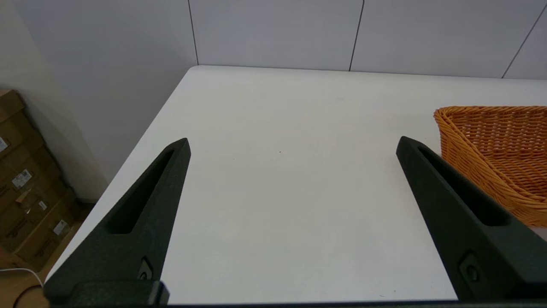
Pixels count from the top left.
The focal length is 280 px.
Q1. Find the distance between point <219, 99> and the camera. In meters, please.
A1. ~0.579 meters

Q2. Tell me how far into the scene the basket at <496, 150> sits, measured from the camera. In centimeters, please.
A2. ~45.3 centimeters

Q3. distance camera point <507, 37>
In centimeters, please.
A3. ~68.0 centimeters

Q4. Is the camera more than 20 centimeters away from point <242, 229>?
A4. yes

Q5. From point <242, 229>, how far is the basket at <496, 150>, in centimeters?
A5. ~43.4 centimeters

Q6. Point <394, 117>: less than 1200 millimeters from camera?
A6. yes

